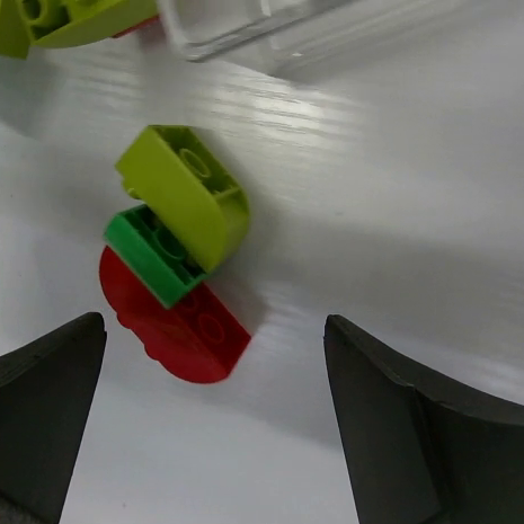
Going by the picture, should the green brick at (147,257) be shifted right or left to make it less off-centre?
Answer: right
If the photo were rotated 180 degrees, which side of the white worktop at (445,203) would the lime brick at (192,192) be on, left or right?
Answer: right
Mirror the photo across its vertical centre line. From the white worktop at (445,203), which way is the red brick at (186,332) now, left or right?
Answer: right
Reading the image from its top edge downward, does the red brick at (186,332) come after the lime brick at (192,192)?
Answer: yes
